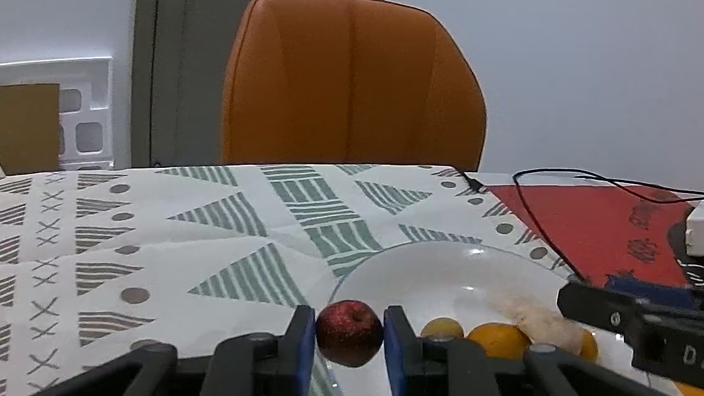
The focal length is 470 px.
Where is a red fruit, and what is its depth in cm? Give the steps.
Location: (348, 329)
Endpoints: (349, 300), (349, 366)
Span in pixels = 366 − 300 = 66 px
True span ≈ 2.0 cm
Depth = focal length × true span ÷ span in pixels = 470 × 2.0 ÷ 66 = 14.2 cm
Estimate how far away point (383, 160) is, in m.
0.804
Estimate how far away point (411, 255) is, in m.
0.313
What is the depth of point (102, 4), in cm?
125.3
